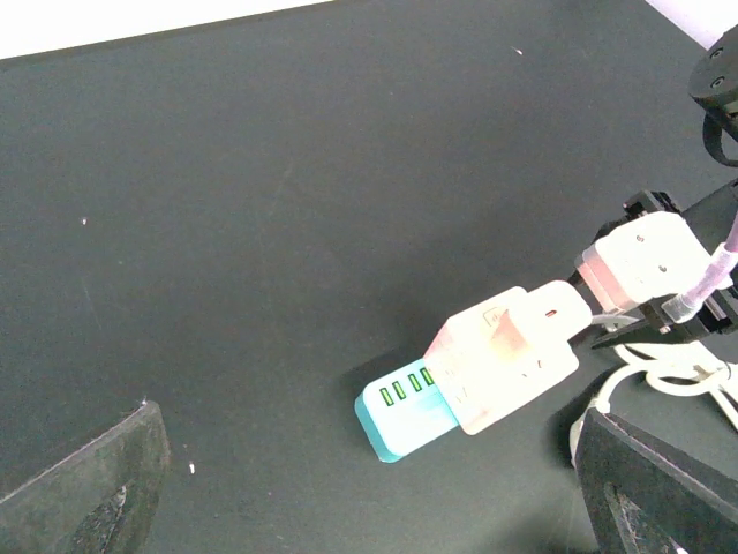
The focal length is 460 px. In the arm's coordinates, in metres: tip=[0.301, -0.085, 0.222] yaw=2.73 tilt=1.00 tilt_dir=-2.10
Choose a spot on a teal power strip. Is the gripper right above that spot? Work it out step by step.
Teal power strip: pixel (404, 412)
Spot straight below the gripper: (312, 514)
Gap right in the image ~ 0.053 m
Gap up in the image ~ 0.057 m
Image right, in the arm's axes = (cos(yaw), sin(yaw)) = (cos(2.73), sin(2.73)) = (-0.916, 0.400)
Image up, in the arm's axes = (-sin(yaw), cos(yaw)) = (-0.400, -0.916)
Move = gap right * image right + gap up * image up = 0.053 * (-0.916, 0.400) + 0.057 * (-0.400, -0.916) = (-0.071, -0.031) m
New position = tip + move = (0.301, -0.085) + (-0.071, -0.031) = (0.230, -0.116) m
Distance to move = sqrt((-0.071)**2 + (-0.031)**2) = 0.077 m
Lined up (within 0.02 m)? 0.077 >= 0.02, so no
